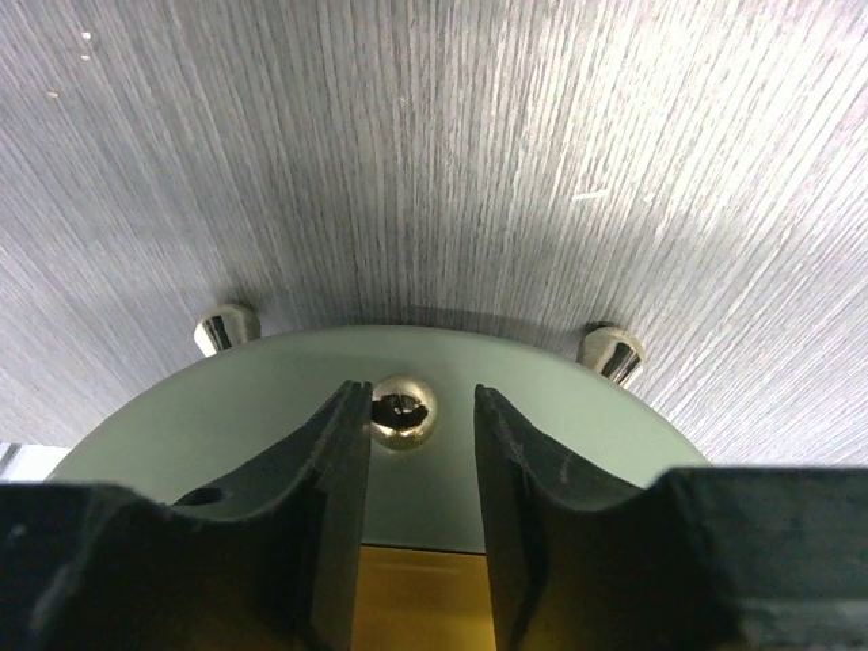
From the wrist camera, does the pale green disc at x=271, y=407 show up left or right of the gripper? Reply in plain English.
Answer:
To reach the pale green disc at x=271, y=407, the hand has to go left.
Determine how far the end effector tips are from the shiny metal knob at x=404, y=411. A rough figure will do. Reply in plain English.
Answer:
Measured from the fingertips, the shiny metal knob at x=404, y=411 is 10 mm away.
